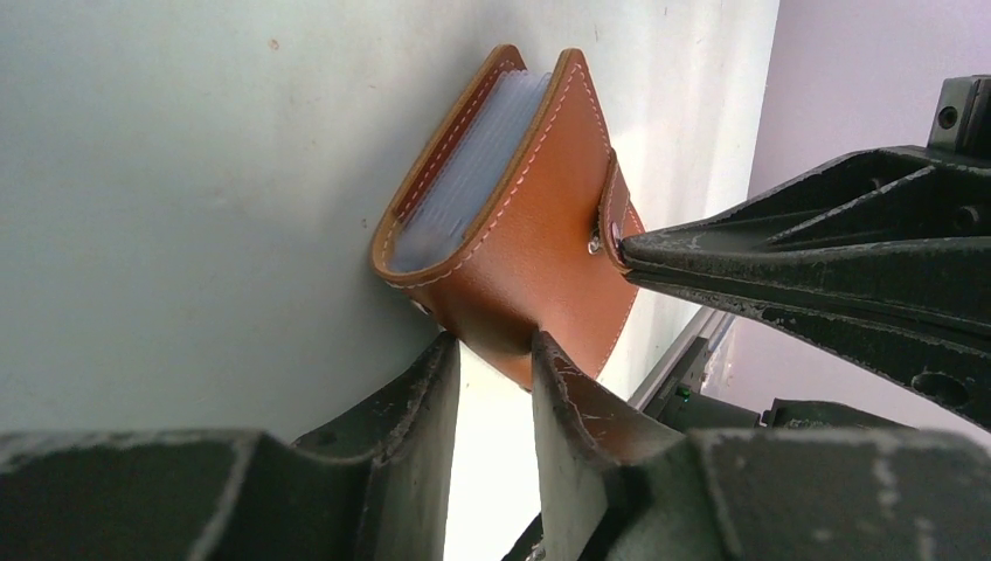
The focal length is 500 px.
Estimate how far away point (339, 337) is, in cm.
11.7
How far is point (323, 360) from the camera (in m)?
0.115
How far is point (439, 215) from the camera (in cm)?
11.7
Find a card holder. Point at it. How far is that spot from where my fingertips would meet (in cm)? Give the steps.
Where the fingertips would meet: at (492, 342), depth ≈ 14.9 cm
Card holder: at (511, 216), depth ≈ 11.3 cm
Forward = object depth − fingertip depth = 11.3 − 14.9 = -3.6 cm
Right of the fingertips ≈ 0.5 cm
Down from the fingertips ≈ -3.2 cm
Distance = √(forward² + right² + down²) = √((-3.6)² + 0.5² + (-3.2)²) = 4.8 cm
